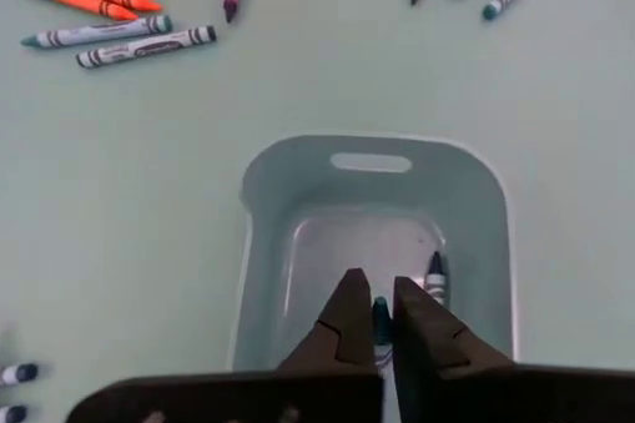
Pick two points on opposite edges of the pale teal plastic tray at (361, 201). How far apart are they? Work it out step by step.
Physical size ≈ 10.4 cm
Edges: (245, 254), (507, 240)
Size in the image = √((507 - 245)² + (254 - 240)²) = 262 px
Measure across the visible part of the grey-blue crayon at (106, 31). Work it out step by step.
Physical size ≈ 9.4 cm
Edges: (21, 43), (171, 22)
Size in the image = √((171 - 21)² + (43 - 22)²) = 151 px
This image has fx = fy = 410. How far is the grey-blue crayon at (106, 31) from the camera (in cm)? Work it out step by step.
Depth = focal length × physical size / size in the image = 410 × 9.4 / 151 = 25.5 cm
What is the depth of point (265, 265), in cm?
18.8
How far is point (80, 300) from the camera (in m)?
0.204
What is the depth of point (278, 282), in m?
0.197
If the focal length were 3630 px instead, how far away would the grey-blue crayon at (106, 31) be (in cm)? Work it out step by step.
Depth = focal length × physical size / size in the image = 3630 × 9.4 / 151 = 226.0 cm
